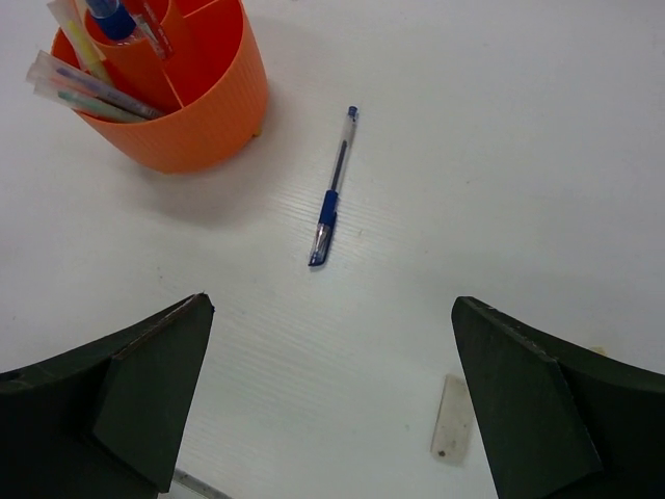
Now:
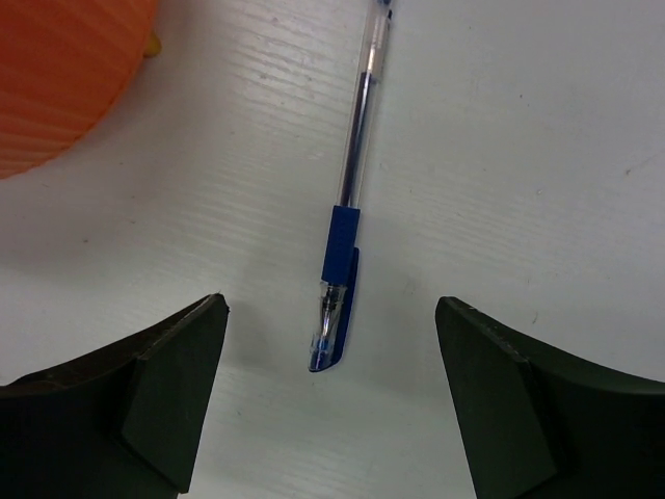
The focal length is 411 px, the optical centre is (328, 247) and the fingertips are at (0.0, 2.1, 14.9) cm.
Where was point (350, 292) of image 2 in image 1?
[331, 230]
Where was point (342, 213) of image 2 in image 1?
[330, 193]
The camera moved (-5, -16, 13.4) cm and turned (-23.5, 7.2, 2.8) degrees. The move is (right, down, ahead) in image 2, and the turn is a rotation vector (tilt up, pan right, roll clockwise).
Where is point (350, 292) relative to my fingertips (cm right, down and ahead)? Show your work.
Same point in image 1: (331, 230)
Lens distortion: small
Corrected for the turn = (331, 230) rotated by (23.5, -7.2, -2.8) degrees = (270, 48)
Disparity in y = 48 - 292 = -244 px
Pixels from centre = 48 - 247 = -199 px
Depth = (focal length × move down - pixels from centre × move ahead) / disparity = (411 × (-16) - (-199) × 13.4) / (-244) = (-6576 - (-2666.6)) / (-244) = -3909.4 / (-244) = 16.0 cm
Right of the camera = (x - centre x) × depth / focal length = (350 - 328) × 16.0 / 411 = 0.9 cm
Down from the camera = (y - centre y) × depth / focal length = (292 - 247) × 16.0 / 411 = 1.8 cm
Offset = (right, down, depth) - fingertips = (0.9, 1.8, 16.0) - (0.0, 2.1, 14.9) = (0.9, -0.3, 1.1) cm
Between the fingers? maybe
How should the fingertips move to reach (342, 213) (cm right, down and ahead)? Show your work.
Same point in image 1: (330, 193)
Lens distortion: small
Corrected for the turn = (330, 193) rotated by (23.5, -7.2, -2.8) degrees = (266, 0)
Disparity in y = 0 - 213 = -213 px
Pixels from centre = 0 - 247 = -247 px
Depth = (focal length × move down - pixels from centre × move ahead) / disparity = (411 × (-16) - (-247) × 13.4) / (-213) = (-6576 - (-3309.8)) / (-213) = -3266.2 / (-213) = 15.3 cm
Right of the camera = (x - centre x) × depth / focal length = (342 - 328) × 15.3 / 411 = 0.5 cm
Down from the camera = (y - centre y) × depth / focal length = (213 - 247) × 15.3 / 411 = -1.3 cm
Offset = (right, down, depth) - fingertips = (0.5, -1.3, 15.3) - (0.0, 2.1, 14.9) = (0.5, -3.4, 0.4) cm
Between the fingers? no
